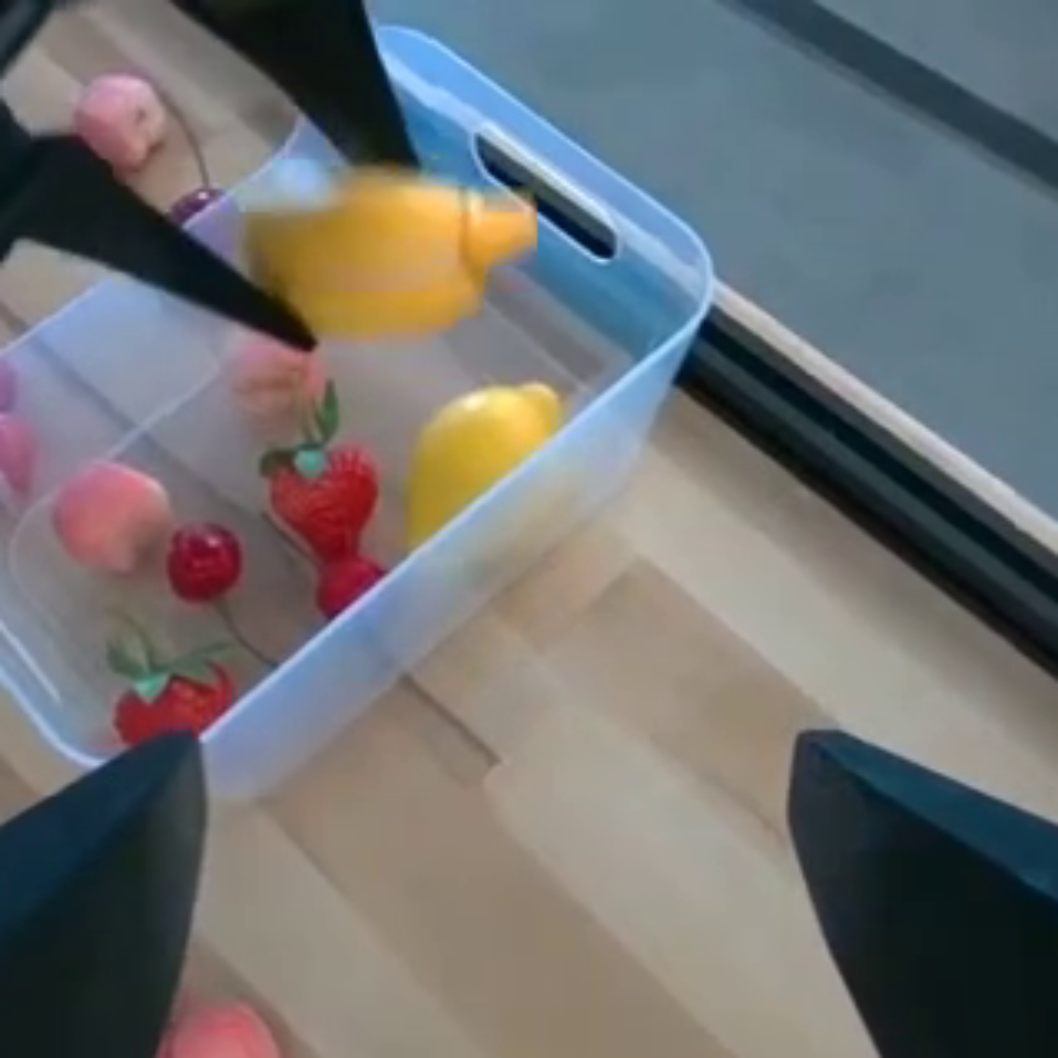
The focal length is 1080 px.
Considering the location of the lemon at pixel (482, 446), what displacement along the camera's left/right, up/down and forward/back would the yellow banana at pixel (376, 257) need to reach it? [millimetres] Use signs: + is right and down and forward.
25, 29, 71
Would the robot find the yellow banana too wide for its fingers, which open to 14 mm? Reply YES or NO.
YES
